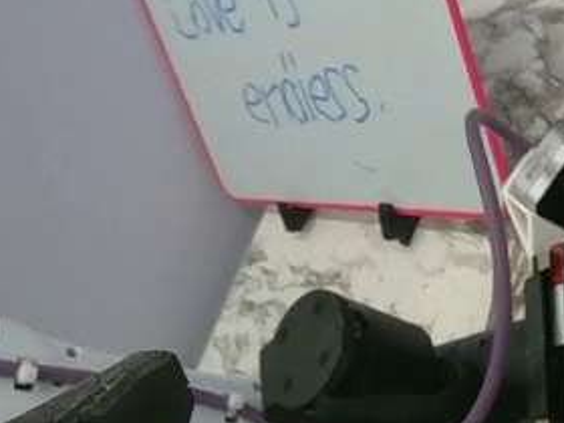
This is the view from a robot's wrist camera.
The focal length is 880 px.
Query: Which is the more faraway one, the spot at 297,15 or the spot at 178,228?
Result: spot at 178,228
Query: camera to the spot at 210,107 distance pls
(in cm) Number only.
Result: 88.1
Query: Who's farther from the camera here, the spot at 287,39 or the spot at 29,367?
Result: spot at 287,39
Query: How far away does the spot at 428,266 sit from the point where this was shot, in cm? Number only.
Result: 69.3
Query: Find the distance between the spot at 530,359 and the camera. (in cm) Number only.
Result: 37.1
